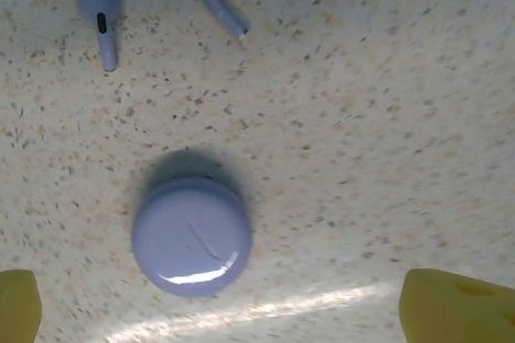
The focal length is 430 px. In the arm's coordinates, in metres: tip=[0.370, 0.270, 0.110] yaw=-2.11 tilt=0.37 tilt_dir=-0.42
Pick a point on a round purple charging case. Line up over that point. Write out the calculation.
Round purple charging case: pixel (192, 235)
Spot straight below the gripper: (227, 205)
Error right in the image ≈ -0.014 m
Error up in the image ≈ -0.012 m
Image right, in the arm's axes = (cos(yaw), sin(yaw)) = (cos(-2.11), sin(-2.11)) = (-0.513, -0.858)
Image up, in the arm's axes = (-sin(yaw), cos(yaw)) = (0.858, -0.513)
Move = error right × image right + error up × image up = -0.014 × (-0.513, -0.858) + (-0.012) × (0.858, -0.513) = (-0.003, 0.018) m
New position = tip + move = (0.370, 0.270) + (-0.003, 0.018) = (0.367, 0.288) m
Length of the move = √((-0.003)² + 0.018²) = 0.018 m
Lined up before moving (within 0.02 m)? 0.018 < 0.02, so yes
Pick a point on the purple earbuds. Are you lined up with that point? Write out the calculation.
Purple earbuds: pixel (101, 19)
Spot straight below the gripper: (227, 205)
Error right in the image ≈ -0.047 m
Error up in the image ≈ 0.071 m
Image right, in the arm's axes = (cos(yaw), sin(yaw)) = (cos(-2.11), sin(-2.11)) = (-0.513, -0.858)
Image up, in the arm's axes = (-sin(yaw), cos(yaw)) = (0.858, -0.513)
Move = error right × image right + error up × image up = -0.047 × (-0.513, -0.858) + 0.071 × (0.858, -0.513) = (0.085, 0.004) m
New position = tip + move = (0.370, 0.270) + (0.085, 0.004) = (0.455, 0.274) m
Length of the move = √(0.085² + 0.004²) = 0.085 m
Lined up (within 0.02 m)? 0.085 ≥ 0.02, so no
